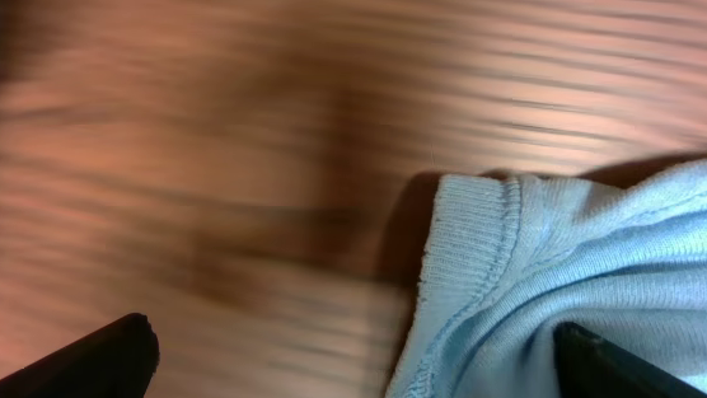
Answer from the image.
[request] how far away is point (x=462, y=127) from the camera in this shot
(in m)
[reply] 0.099
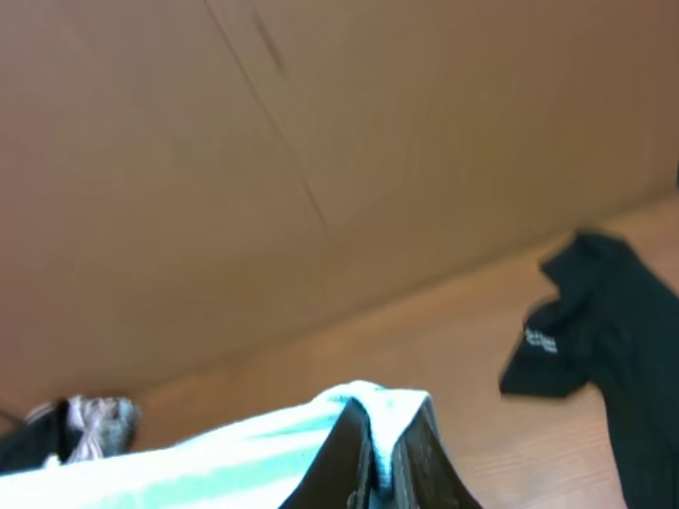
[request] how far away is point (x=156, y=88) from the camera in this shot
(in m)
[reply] 0.636
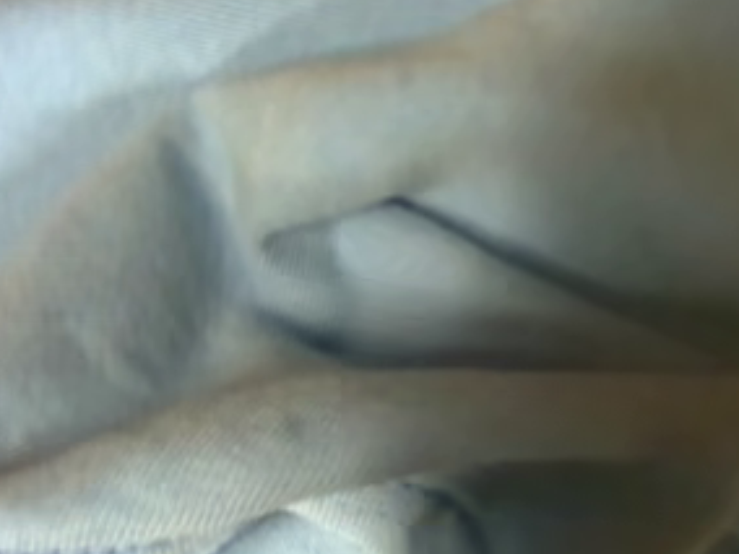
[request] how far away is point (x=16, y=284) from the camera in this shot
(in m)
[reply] 0.125
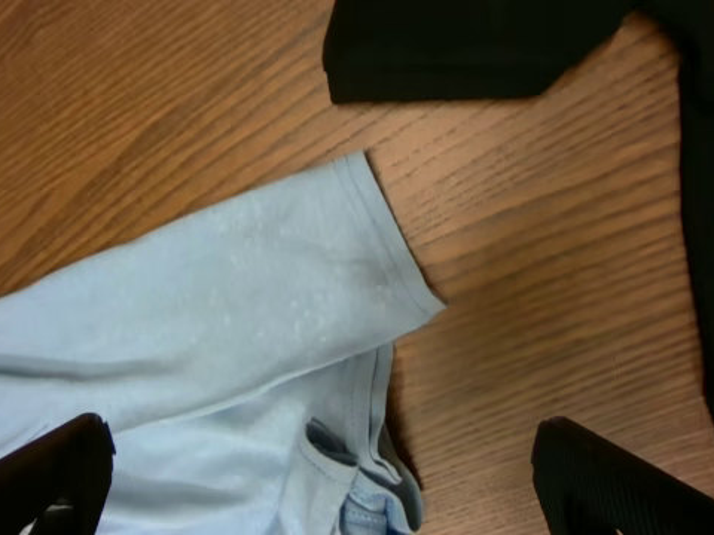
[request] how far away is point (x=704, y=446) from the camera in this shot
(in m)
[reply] 0.221
